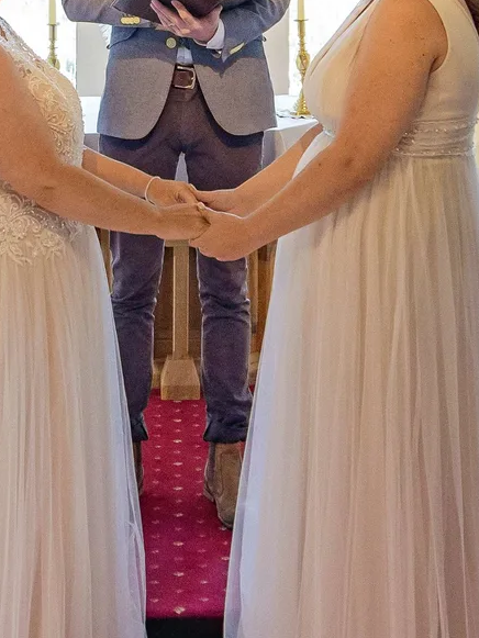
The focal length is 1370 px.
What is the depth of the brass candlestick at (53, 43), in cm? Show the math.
Endpoints: (51, 23), (54, 68)
Actual size ≈ 18.3 cm
Size in pixels = √((54 − 51)² + (68 − 23)²) = 45 px
Depth = focal length × actual size ÷ size in pixels = 1370 × 18.3 ÷ 45 = 557.1 cm
